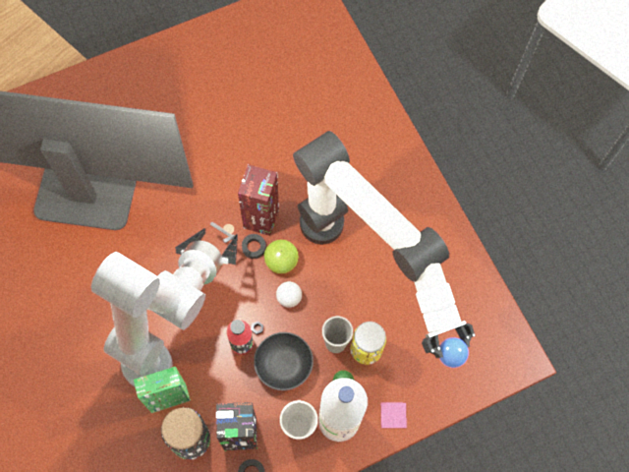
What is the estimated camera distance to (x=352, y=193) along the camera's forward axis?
1.760 meters

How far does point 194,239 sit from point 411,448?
102.9 centimetres

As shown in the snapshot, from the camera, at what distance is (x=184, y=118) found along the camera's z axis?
85.95 inches

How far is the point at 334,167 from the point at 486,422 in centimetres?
116.0

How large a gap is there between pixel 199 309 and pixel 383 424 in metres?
0.488

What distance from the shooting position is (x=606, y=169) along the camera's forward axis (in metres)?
2.876

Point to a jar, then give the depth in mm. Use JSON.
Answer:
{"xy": [186, 433], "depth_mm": 1769}

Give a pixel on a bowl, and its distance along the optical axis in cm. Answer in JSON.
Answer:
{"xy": [283, 361], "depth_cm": 197.1}

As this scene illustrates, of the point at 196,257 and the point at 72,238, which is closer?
the point at 196,257

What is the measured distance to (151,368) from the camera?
188.4 centimetres

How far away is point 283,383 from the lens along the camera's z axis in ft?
6.382

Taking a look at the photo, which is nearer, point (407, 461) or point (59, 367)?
point (59, 367)

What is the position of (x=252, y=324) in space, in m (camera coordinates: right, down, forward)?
(-0.139, 0.196, 1.990)

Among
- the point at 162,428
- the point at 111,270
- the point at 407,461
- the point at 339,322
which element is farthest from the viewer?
the point at 407,461

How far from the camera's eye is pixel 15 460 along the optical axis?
1890mm

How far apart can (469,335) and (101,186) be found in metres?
0.925

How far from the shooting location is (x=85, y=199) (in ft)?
6.775

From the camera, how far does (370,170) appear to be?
2.143 metres

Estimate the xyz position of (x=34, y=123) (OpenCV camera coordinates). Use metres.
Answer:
(-0.558, -0.225, 1.785)
